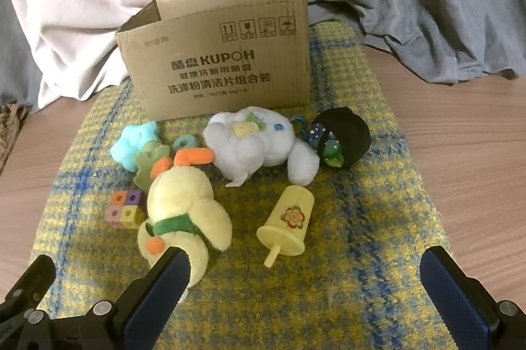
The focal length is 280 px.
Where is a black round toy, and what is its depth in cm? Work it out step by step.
Position in the image: (341, 139)
Opposite edges: (320, 114), (358, 160)
Span in the image = √((358 - 320)² + (160 - 114)²) = 60 px
Real span ≈ 6.1 cm
Distance = focal length × real span / span in the image = 280 × 6.1 / 60 = 28.5 cm
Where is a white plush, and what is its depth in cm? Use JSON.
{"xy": [255, 141], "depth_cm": 25.6}
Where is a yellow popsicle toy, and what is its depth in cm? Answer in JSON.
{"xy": [287, 220], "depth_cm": 22.6}
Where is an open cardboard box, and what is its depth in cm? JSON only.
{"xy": [219, 62], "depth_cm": 29.8}
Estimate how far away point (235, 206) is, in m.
0.28
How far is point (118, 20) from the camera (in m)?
0.41
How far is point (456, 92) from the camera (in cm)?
39.4
